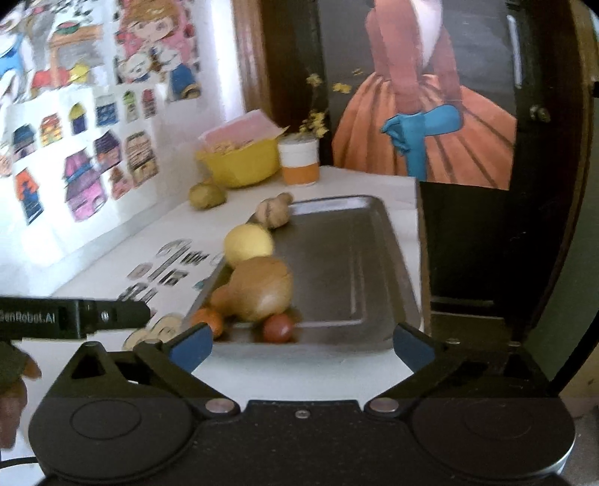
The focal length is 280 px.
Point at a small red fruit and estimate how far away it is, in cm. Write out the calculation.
Location: (277, 327)
Endpoints: (262, 328), (294, 328)
Size in the image = 294 − 262 = 32 px
Physical size ≈ 2.5 cm
Distance = focal length × physical size ÷ size in the image = 280 × 2.5 ÷ 32 = 21.9 cm
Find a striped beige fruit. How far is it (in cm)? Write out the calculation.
Location: (274, 215)
Endpoints: (255, 220), (290, 206)
Size in the image = √((290 − 255)² + (220 − 206)²) = 38 px
Physical size ≈ 5.6 cm
Distance = focal length × physical size ÷ size in the image = 280 × 5.6 ÷ 38 = 41.3 cm
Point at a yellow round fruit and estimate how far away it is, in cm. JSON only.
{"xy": [249, 243], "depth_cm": 29.0}
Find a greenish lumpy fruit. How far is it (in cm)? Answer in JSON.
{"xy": [206, 193], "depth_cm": 50.2}
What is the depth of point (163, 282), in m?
0.321
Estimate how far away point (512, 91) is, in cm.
54.4
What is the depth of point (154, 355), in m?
0.074
